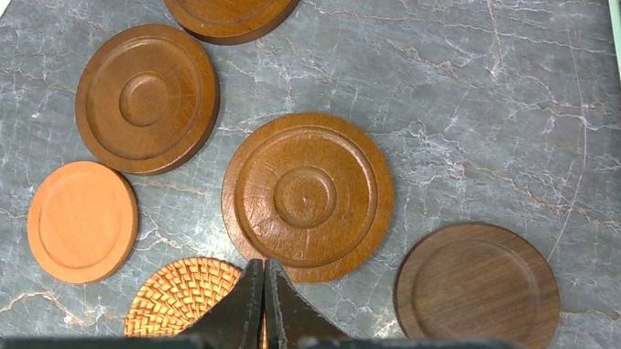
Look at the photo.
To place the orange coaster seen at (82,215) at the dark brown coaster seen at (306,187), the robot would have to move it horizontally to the right in the image.
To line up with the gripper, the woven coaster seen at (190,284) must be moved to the right in this image.
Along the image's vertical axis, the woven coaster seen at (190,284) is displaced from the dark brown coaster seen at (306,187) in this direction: down.
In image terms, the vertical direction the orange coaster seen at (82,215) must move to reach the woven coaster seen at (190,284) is down.
